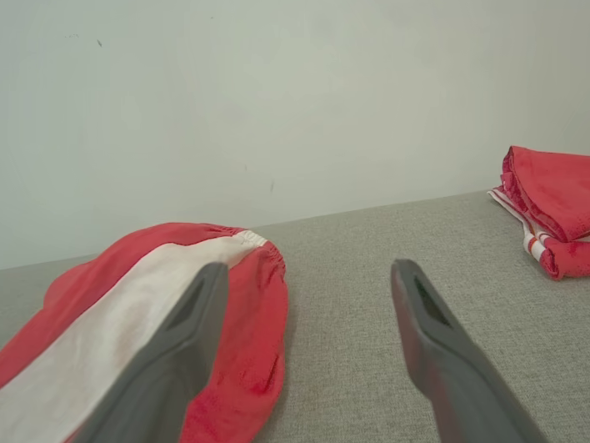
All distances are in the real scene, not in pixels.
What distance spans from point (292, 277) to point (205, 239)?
0.319 ft

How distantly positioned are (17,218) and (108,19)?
36.8 cm

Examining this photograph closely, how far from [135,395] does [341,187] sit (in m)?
0.581

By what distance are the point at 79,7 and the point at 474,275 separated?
61.6 centimetres

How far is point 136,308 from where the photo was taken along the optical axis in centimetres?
21.1

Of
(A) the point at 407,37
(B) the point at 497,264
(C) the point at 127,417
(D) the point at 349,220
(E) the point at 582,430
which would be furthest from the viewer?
(A) the point at 407,37

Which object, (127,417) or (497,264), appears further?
(497,264)

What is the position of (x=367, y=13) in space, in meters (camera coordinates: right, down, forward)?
(0.096, -0.271, 0.554)

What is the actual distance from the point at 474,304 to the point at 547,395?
0.259 ft

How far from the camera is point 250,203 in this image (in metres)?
0.661

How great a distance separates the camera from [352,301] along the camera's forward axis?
0.293 m

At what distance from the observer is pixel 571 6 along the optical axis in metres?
0.518

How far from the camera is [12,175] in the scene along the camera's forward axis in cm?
69.1

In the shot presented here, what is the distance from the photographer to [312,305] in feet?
0.976

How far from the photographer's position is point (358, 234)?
0.402 m

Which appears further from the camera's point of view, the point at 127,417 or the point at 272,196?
the point at 272,196

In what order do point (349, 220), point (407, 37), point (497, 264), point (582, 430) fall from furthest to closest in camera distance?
point (407, 37) → point (349, 220) → point (497, 264) → point (582, 430)

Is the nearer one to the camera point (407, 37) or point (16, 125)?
point (407, 37)

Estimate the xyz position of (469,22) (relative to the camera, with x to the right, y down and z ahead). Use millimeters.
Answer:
(230, -260, 541)

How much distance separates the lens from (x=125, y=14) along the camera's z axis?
1.938ft

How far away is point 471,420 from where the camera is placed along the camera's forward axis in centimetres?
6.1

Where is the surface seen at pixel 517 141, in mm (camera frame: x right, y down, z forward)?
(324, -116, 579)

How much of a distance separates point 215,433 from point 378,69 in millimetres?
518
